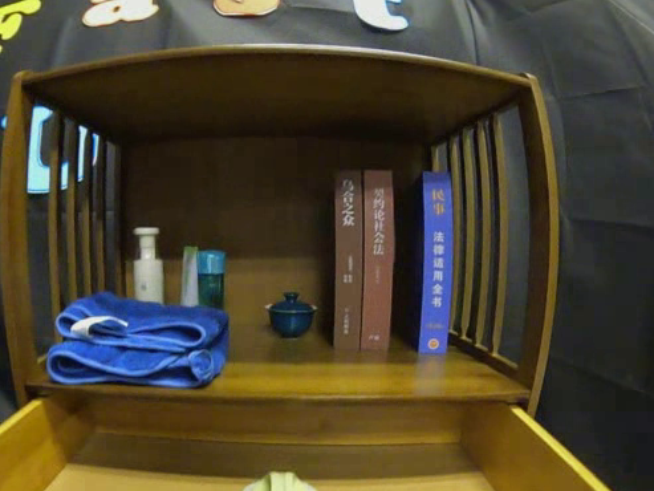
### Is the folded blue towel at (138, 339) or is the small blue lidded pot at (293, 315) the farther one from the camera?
small blue lidded pot

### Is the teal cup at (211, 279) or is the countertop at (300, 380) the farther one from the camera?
teal cup

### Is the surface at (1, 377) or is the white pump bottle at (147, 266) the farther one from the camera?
surface at (1, 377)

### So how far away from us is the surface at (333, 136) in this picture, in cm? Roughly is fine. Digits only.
70

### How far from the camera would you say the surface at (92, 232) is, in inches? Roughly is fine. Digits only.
22

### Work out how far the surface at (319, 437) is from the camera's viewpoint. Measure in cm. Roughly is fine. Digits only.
46

